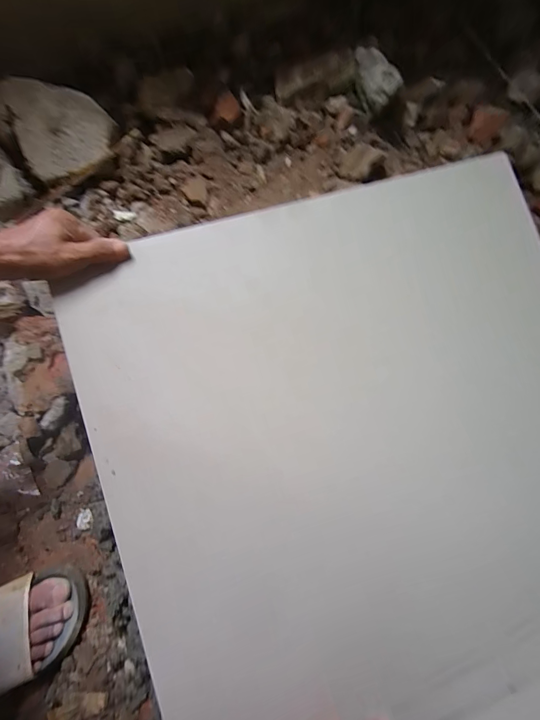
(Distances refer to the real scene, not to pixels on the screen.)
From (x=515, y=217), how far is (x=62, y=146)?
73.7 centimetres

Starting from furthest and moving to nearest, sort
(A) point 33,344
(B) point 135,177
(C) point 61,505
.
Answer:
(B) point 135,177 > (A) point 33,344 > (C) point 61,505

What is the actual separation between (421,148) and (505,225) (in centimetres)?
25.5

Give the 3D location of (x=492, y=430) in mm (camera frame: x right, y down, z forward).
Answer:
(362, 115, 505)

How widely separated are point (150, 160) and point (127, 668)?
761 mm

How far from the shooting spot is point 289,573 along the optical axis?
0.535 metres

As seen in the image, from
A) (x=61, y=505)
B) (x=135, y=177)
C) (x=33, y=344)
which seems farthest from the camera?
(x=135, y=177)

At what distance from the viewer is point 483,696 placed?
0.340 m

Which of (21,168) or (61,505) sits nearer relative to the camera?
(61,505)

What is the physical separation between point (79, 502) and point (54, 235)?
0.352 m

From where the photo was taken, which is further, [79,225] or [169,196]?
[169,196]

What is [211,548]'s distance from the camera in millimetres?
574

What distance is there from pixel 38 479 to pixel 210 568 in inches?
12.72

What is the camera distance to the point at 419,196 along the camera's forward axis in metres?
0.415

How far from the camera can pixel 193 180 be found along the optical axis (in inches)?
22.51

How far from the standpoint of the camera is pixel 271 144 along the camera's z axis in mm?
591

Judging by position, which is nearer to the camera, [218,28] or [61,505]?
[61,505]

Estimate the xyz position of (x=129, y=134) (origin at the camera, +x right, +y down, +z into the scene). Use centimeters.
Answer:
(-24.5, -39.4, 54.3)

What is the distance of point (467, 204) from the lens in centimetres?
42.3

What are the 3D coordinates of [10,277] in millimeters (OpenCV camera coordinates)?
(-268, -85, 321)

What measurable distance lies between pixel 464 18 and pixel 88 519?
44.98 inches

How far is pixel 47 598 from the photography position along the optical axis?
391mm

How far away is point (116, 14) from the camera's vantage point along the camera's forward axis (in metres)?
0.524
